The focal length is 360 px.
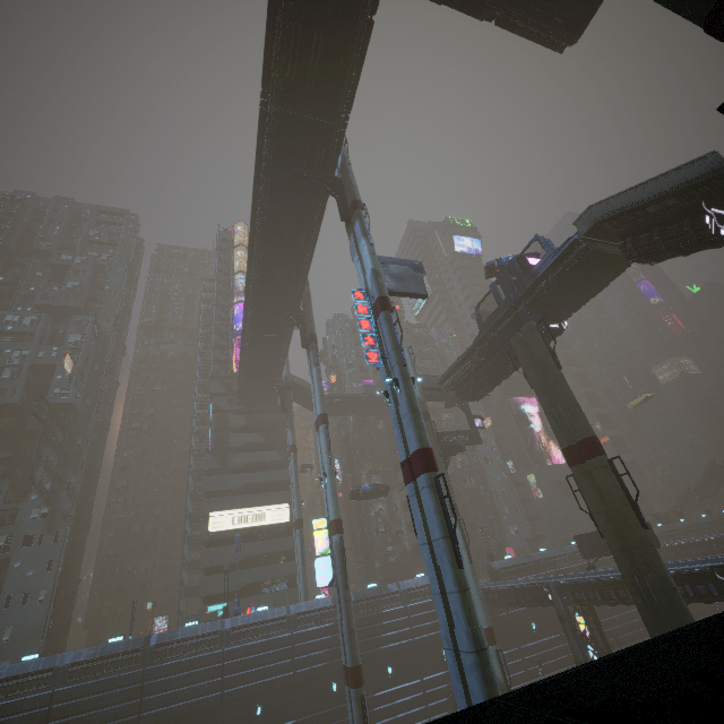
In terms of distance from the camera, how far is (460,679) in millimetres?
12836

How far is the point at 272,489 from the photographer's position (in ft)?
172

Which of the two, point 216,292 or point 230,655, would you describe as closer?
point 230,655

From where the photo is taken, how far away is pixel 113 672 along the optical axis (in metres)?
29.2

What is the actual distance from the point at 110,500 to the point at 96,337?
33.7 meters

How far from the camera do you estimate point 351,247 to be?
25328 millimetres

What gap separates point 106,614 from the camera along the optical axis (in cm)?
5959

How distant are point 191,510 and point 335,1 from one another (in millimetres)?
60719

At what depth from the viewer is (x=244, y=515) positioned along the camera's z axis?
1877 inches

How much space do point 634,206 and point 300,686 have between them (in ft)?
143

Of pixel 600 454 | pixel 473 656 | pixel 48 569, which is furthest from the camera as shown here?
pixel 48 569

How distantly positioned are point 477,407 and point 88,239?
267 feet

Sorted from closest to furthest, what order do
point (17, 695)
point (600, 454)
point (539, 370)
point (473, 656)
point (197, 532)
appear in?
1. point (473, 656)
2. point (600, 454)
3. point (539, 370)
4. point (17, 695)
5. point (197, 532)

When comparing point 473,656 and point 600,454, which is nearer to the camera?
point 473,656

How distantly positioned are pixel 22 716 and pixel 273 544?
24.9 m

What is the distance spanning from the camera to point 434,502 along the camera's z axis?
585 inches

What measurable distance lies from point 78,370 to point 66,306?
1382 centimetres

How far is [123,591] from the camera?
197 ft

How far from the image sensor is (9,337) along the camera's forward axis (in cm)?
5103

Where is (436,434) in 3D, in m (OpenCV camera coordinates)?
(7.55, 7.43, 36.88)

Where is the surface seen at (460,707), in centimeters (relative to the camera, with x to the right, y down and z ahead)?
(350, 1221, 1279)

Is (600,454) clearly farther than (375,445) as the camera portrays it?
No

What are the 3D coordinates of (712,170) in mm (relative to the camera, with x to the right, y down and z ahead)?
(15762, -8632, 16297)
